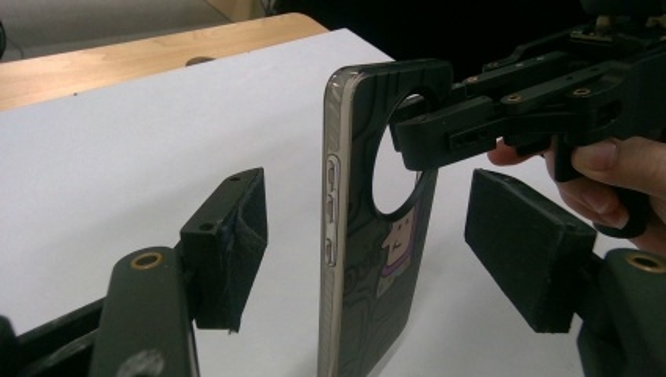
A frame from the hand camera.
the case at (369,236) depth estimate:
137 mm
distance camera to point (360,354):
171 mm
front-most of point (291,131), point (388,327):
point (388,327)
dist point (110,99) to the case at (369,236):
311 mm
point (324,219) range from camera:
125 mm
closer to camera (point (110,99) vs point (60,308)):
point (60,308)
